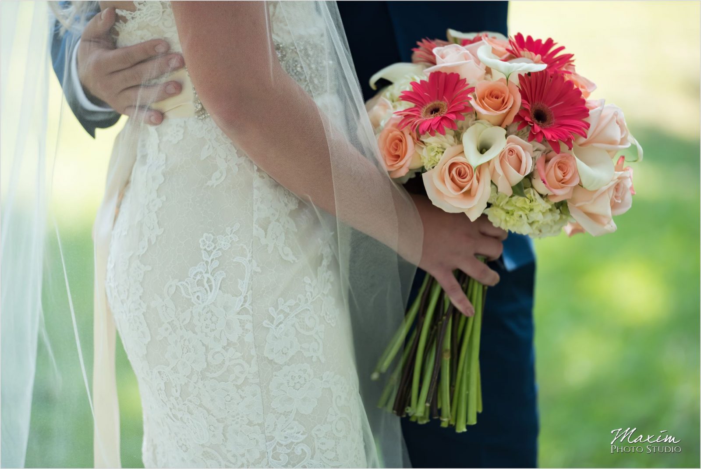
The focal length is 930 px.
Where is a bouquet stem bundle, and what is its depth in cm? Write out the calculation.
Position in the image: (437, 359)
Opposite edges: (424, 422), (461, 272)
Size in the image = sqrt((461 - 424)^2 + (422 - 272)^2) = 154 px
Physical size: about 17.2 cm
Distance from the camera = focal length * physical size / size in the image = 930 * 17.2 / 154 = 103.9 cm
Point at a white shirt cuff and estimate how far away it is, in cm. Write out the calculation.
Position in the image: (80, 89)
Opposite edges: (73, 47), (94, 111)
Size in the image = sqrt((94 - 73)^2 + (111 - 47)^2) = 67 px
Physical size: about 7.0 cm
Distance from the camera = focal length * physical size / size in the image = 930 * 7.0 / 67 = 97.2 cm
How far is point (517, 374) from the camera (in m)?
1.154
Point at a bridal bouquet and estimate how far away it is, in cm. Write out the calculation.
Position in the image: (496, 172)
Opposite edges: (423, 422), (530, 38)
Size in the image = sqrt((530 - 423)^2 + (422 - 38)^2) = 399 px
Physical size: about 39.8 cm
Distance from the camera = focal length * physical size / size in the image = 930 * 39.8 / 399 = 92.8 cm
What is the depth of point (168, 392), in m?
0.903
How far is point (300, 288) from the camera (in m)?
0.900
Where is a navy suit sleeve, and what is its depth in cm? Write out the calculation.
Position in the image: (66, 81)
Opposite edges: (54, 25), (93, 136)
Size in the image = sqrt((93 - 54)^2 + (136 - 25)^2) = 118 px
Physical size: about 12.5 cm
Distance from the camera = focal length * physical size / size in the image = 930 * 12.5 / 118 = 98.5 cm
